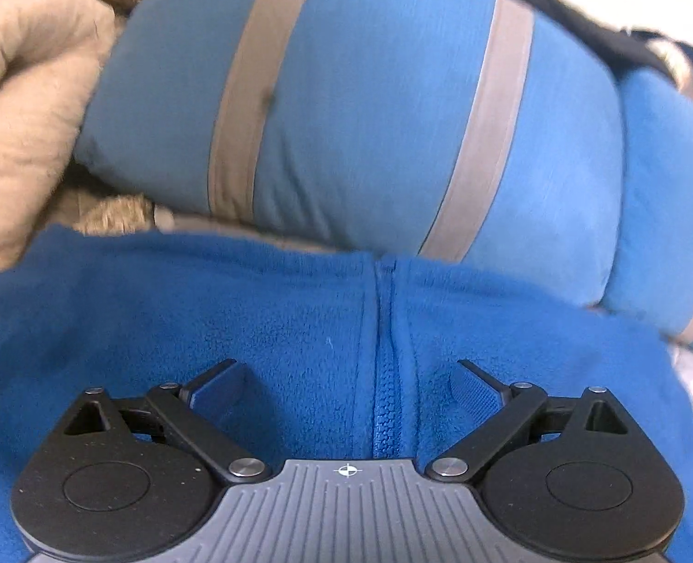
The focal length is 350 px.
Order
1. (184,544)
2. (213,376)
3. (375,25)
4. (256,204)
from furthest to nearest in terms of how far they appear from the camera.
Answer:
(256,204) > (375,25) > (213,376) > (184,544)

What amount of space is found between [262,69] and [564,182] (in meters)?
0.253

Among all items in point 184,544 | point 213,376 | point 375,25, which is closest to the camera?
point 184,544

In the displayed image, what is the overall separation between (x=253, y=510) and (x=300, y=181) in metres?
0.235

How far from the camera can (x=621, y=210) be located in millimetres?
250

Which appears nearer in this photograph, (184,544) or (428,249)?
(184,544)

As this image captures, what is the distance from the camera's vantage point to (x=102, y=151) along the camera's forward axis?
235 mm

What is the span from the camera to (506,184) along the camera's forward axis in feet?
0.772

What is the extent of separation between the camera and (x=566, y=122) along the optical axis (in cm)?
22.1

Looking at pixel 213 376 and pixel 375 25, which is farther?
pixel 375 25

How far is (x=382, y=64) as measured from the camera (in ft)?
0.698

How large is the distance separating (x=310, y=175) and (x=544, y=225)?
190mm

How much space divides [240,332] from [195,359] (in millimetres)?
22

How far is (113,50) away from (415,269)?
331 millimetres

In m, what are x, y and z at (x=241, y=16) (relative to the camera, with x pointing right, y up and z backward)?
(-0.084, 0.211, -0.201)

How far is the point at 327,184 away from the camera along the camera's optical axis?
250 mm

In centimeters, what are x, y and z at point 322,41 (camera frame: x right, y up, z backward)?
(-1.8, 17.9, -20.8)

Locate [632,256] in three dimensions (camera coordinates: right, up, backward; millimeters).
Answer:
(283, 26, -249)

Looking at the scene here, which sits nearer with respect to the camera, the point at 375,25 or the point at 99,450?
the point at 99,450

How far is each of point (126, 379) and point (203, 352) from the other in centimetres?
3.5

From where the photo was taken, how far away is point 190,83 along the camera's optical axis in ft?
0.728

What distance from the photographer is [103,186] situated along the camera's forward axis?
0.256m

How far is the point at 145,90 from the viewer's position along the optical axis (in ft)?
0.733
